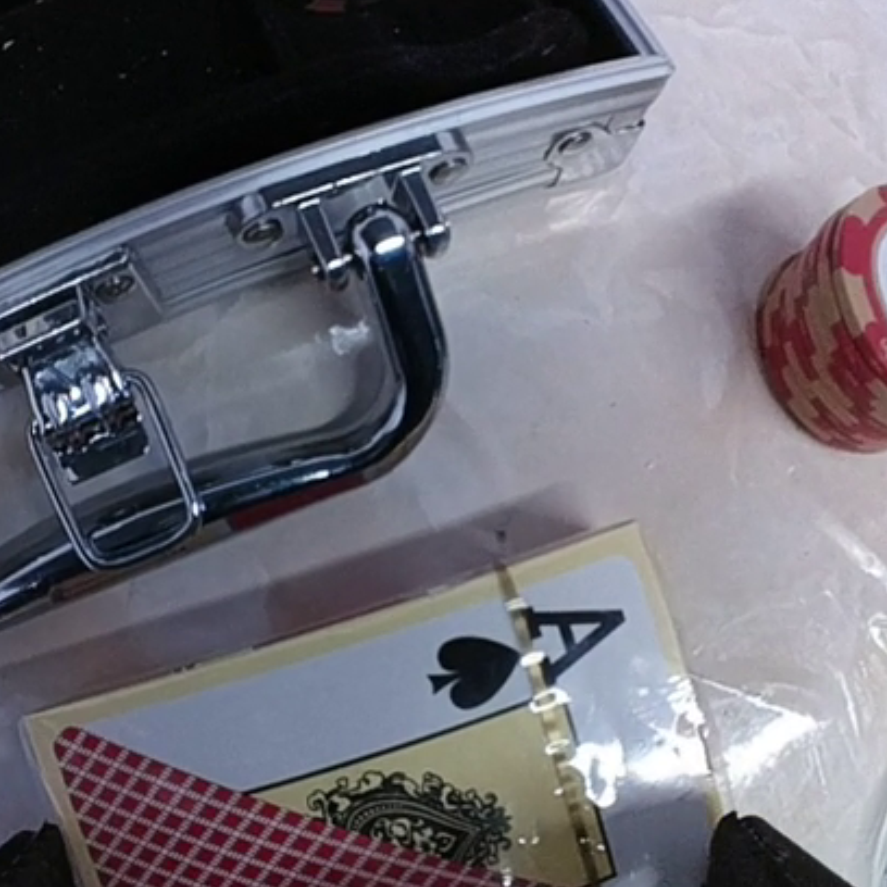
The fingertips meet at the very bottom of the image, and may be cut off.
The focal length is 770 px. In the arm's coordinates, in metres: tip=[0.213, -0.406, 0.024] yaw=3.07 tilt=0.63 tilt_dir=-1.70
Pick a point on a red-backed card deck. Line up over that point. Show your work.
Red-backed card deck: pixel (431, 805)
Spot straight below the gripper: (388, 876)
Gap right in the picture ≈ 0.006 m
Gap up in the picture ≈ 0.010 m
Picture right, in the arm's axes = (cos(yaw), sin(yaw)) = (cos(3.07), sin(3.07)) = (-0.997, 0.072)
Picture up, in the arm's axes = (-sin(yaw), cos(yaw)) = (-0.072, -0.997)
Move = gap right × picture right + gap up × picture up = 0.006 × (-0.997, 0.072) + 0.010 × (-0.072, -0.997) = (-0.007, -0.010) m
New position = tip + move = (0.213, -0.406) + (-0.007, -0.010) = (0.206, -0.416) m
Distance to move = √((-0.007)² + (-0.010)²) = 0.012 m
Lined up before the move (within 0.02 m)? 0.012 < 0.02, so yes
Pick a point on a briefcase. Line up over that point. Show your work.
Briefcase: pixel (51, 181)
Spot straight below the gripper: (388, 876)
Gap right in the picture ≈ -0.043 m
Gap up in the picture ≈ 0.090 m
Picture right, in the arm's axes = (cos(yaw), sin(yaw)) = (cos(3.07), sin(3.07)) = (-0.997, 0.072)
Picture up, in the arm's axes = (-sin(yaw), cos(yaw)) = (-0.072, -0.997)
Move = gap right × picture right + gap up × picture up = -0.043 × (-0.997, 0.072) + 0.090 × (-0.072, -0.997) = (0.036, -0.093) m
New position = tip + move = (0.213, -0.406) + (0.036, -0.093) = (0.249, -0.499) m
Distance to move = √(0.036² + (-0.093)²) = 0.100 m
Lined up before the move (within 0.02 m)? 0.100 ≥ 0.02, so no
